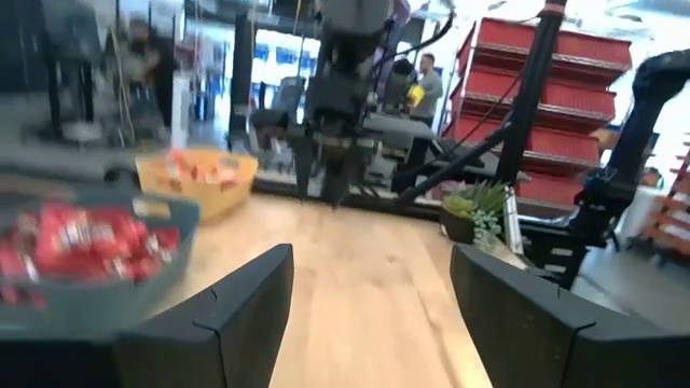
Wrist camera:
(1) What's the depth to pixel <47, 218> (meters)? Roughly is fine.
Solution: Looks like 0.33 meters.
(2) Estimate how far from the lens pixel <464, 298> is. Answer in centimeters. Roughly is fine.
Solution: Estimated at 10 centimeters.
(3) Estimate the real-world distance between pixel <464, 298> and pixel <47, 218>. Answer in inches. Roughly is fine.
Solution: My estimate is 16 inches.
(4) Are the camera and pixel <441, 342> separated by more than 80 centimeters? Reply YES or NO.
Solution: NO
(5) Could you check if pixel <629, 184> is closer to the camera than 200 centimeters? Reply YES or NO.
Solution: YES
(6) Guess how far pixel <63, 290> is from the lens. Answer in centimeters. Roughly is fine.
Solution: Estimated at 25 centimeters.
